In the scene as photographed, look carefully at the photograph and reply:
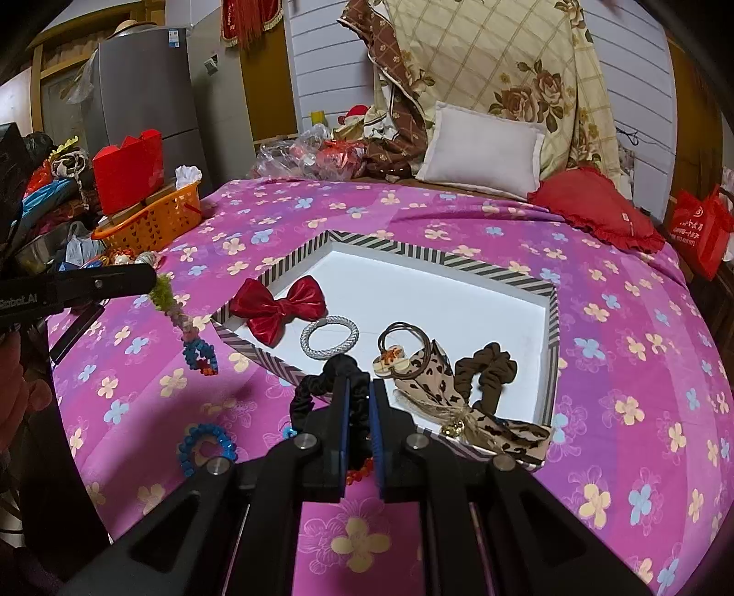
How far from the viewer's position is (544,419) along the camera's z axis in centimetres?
16.2

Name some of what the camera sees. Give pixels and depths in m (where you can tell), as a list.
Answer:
- orange basket (152, 225): 0.516 m
- brown scrunchie (491, 372): 0.199 m
- black scrunchie (321, 390): 0.138 m
- red bow (275, 307): 0.300 m
- silver ring (329, 337)
- blue bead bracelet (207, 447)

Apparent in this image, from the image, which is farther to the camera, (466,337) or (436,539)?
(466,337)

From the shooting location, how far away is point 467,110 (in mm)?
756

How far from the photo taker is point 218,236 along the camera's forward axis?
0.549 metres

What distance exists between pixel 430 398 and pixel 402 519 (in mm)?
94

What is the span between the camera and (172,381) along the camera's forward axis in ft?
0.835

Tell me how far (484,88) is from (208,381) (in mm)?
1129

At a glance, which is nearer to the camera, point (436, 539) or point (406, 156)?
point (436, 539)

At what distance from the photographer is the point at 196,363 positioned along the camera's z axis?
0.593 feet

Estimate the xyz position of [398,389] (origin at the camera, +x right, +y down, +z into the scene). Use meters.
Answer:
(0.035, 0.060, 0.214)

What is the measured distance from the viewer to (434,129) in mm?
829

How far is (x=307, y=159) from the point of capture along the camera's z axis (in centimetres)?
93.5

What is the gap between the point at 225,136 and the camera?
1.371m

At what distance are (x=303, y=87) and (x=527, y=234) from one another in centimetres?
123.2

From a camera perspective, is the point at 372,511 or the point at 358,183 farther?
the point at 358,183

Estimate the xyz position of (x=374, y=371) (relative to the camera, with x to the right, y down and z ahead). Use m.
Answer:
(0.018, 0.051, 0.243)

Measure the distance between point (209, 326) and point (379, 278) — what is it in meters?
0.225
